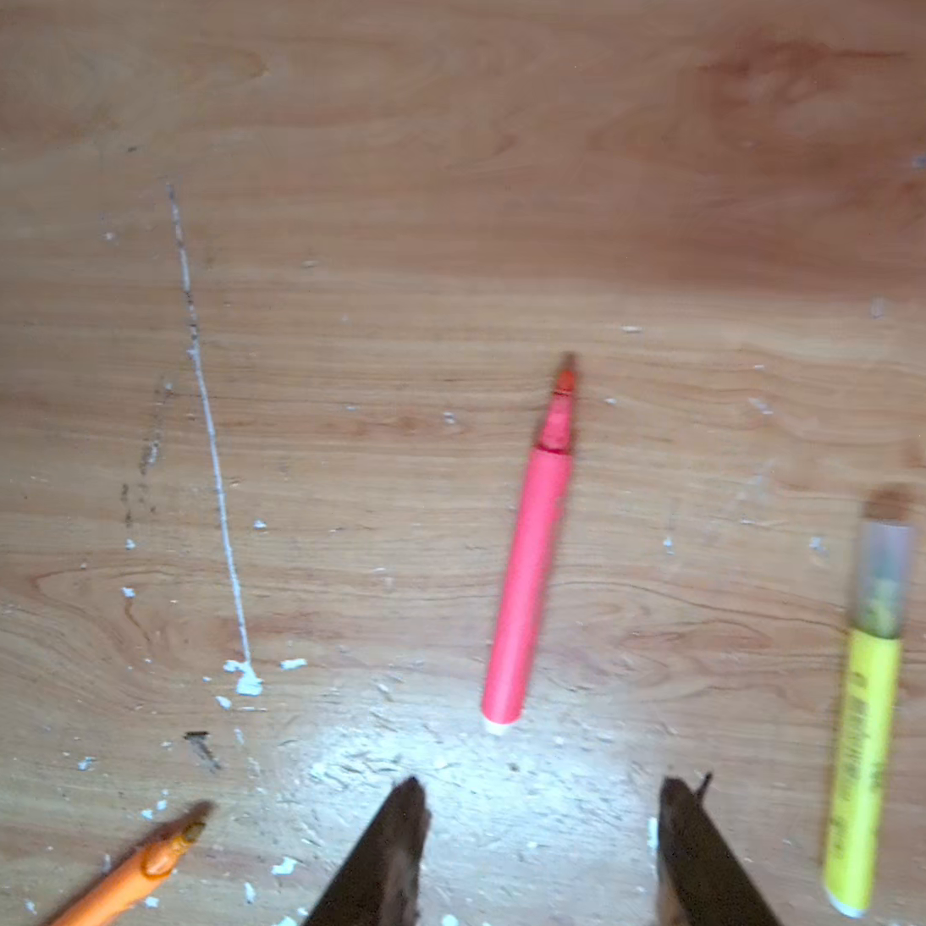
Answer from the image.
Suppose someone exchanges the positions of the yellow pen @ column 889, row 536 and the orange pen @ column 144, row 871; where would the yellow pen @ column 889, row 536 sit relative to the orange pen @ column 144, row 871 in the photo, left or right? left
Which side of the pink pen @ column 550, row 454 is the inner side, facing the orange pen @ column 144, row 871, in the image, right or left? left
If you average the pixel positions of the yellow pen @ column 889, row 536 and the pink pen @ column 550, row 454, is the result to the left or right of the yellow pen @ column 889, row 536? left
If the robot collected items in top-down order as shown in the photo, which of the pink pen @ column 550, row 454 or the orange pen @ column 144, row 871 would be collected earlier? the pink pen
